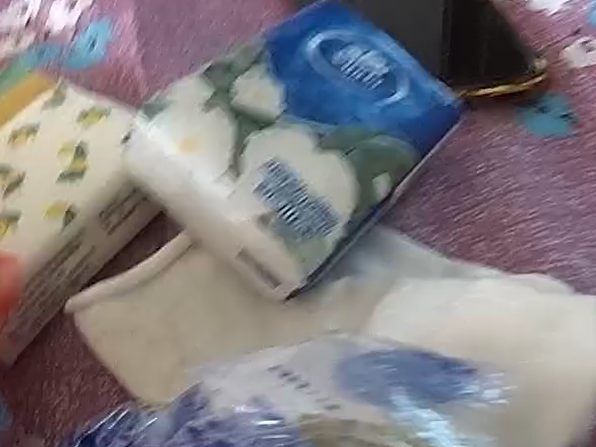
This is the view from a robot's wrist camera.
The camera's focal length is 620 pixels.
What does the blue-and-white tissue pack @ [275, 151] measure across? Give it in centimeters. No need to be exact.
5 cm

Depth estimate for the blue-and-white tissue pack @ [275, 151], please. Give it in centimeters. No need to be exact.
13 cm

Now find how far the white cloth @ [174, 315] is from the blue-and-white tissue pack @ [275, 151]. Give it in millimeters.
42 mm

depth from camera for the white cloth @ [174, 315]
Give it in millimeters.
135 mm

